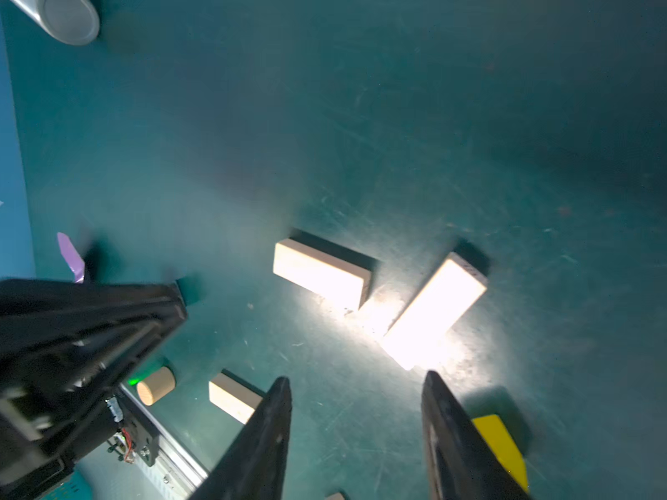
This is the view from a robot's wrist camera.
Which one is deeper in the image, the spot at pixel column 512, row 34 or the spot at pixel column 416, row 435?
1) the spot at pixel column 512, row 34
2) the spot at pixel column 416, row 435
2
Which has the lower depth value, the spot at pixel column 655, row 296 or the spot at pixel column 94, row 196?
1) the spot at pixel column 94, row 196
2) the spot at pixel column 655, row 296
2
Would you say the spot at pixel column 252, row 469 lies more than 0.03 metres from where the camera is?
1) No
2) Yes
2
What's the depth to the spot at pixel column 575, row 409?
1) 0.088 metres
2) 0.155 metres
2
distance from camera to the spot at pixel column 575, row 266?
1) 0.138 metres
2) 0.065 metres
1
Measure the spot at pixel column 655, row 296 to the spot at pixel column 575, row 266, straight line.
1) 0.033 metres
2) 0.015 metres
1
